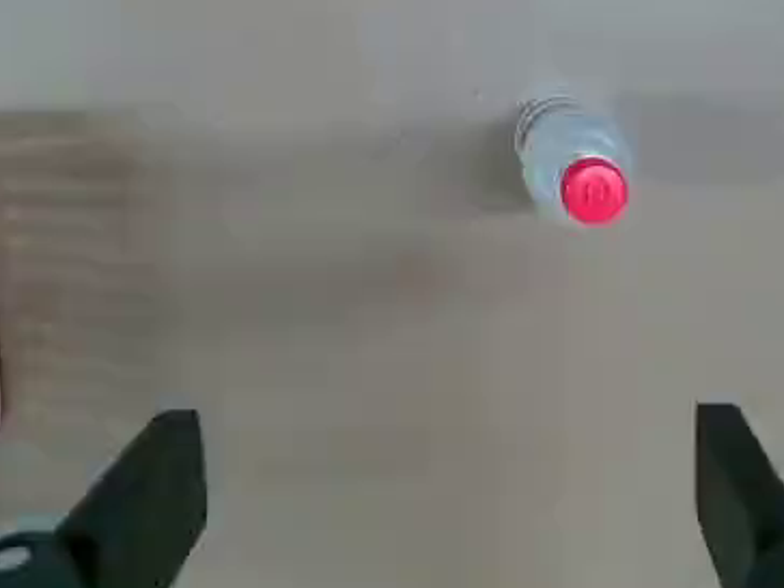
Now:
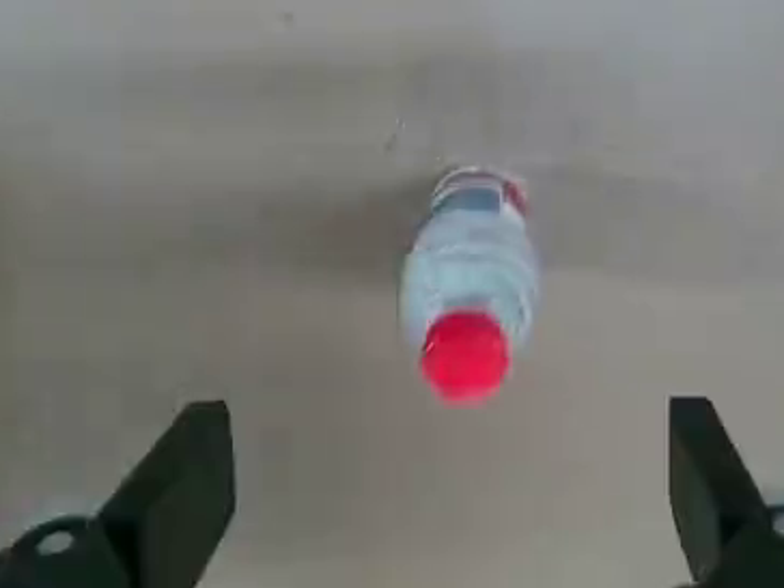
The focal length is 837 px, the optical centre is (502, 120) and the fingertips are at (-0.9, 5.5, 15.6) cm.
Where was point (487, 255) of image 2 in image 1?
[590, 128]
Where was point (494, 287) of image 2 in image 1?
[605, 148]
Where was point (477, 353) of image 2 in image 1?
[603, 183]
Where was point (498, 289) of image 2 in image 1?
[608, 149]
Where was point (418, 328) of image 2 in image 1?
[547, 187]
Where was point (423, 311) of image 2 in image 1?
[549, 173]
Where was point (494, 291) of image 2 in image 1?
[606, 150]
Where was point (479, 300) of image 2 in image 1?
[594, 153]
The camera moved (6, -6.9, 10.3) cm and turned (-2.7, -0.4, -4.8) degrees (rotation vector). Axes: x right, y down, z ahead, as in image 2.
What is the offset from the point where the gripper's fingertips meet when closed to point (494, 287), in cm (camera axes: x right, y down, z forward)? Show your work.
Same point in image 1: (605, 148)
Lens distortion: small
Without the rotation = (605, 148) rotated by (2.7, 0.4, 4.8) degrees = (610, 117)
Disparity in y = 117 - 287 = -170 px
Pixels from centre = 117 - 120 = -3 px
Depth = (focal length × move down - pixels from centre × move ahead) / disparity = (837 × (-6.9) - (-3) × 10.3) / (-170) = (-5775.3 - (-30.9)) / (-170) = -5744.4 / (-170) = 33.8 cm
Right of the camera = (x - centre x) × depth / focal length = (494 - 502) × 33.8 / 837 = -0.3 cm
Down from the camera = (y - centre y) × depth / focal length = (287 - 120) × 33.8 / 837 = 6.7 cm
Offset = (right, down, depth) - fingertips = (-0.3, 6.7, 33.8) - (-0.9, 5.5, 15.6) = (0.6, 1.2, 18.2) cm
Would closing now pinch that exact spot? no
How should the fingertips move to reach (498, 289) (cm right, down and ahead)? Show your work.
Same point in image 1: (608, 149)
Lens distortion: small
Without the rotation = (608, 149) rotated by (2.7, 0.4, 4.8) degrees = (613, 119)
Disparity in y = 119 - 289 = -170 px
Pixels from centre = 119 - 120 = -1 px
Depth = (focal length × move down - pixels from centre × move ahead) / disparity = (837 × (-6.9) - (-1) × 10.3) / (-170) = (-5775.3 - (-10.3)) / (-170) = -5765 / (-170) = 33.9 cm
Right of the camera = (x - centre x) × depth / focal length = (498 - 502) × 33.9 / 837 = -0.2 cm
Down from the camera = (y - centre y) × depth / focal length = (289 - 120) × 33.9 / 837 = 6.8 cm
Offset = (right, down, depth) - fingertips = (-0.2, 6.8, 33.9) - (-0.9, 5.5, 15.6) = (0.7, 1.3, 18.3) cm
Would closing now pinch that exact spot? no
